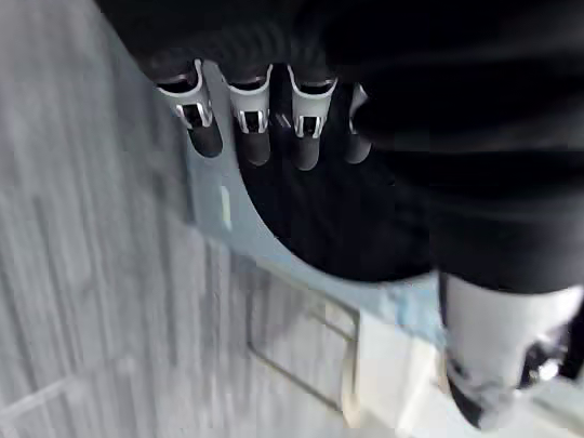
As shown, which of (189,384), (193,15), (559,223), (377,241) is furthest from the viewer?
(189,384)

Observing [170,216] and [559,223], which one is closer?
[559,223]

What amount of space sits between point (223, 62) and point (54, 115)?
0.63 metres

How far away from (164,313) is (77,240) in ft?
1.07

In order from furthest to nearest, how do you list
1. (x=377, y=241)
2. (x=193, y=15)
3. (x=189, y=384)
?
(x=189, y=384)
(x=377, y=241)
(x=193, y=15)

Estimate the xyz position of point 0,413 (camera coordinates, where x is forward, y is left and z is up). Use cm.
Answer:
(64.8, 56.7, -37.8)

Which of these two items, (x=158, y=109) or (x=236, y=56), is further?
(x=158, y=109)

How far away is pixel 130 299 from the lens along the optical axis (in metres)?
0.80

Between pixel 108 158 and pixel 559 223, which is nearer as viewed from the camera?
pixel 559 223

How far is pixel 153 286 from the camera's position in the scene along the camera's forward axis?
84.3cm

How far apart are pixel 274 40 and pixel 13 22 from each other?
63.5 centimetres

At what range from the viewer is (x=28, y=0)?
49.4cm

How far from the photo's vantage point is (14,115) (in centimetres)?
52.7

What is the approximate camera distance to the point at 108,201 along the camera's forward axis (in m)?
0.69

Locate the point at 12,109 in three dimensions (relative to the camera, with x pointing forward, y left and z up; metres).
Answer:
(0.522, 0.441, 0.173)

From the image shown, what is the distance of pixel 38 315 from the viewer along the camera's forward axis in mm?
650

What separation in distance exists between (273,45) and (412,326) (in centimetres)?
51.2

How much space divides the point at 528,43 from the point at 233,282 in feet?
3.51

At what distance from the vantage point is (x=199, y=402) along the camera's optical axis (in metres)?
1.13

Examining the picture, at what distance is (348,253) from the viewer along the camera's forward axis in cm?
51.6

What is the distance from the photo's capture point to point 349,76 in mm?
85

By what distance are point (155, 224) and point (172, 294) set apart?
222 millimetres

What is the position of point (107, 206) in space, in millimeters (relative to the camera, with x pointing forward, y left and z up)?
(687, 381, 27)
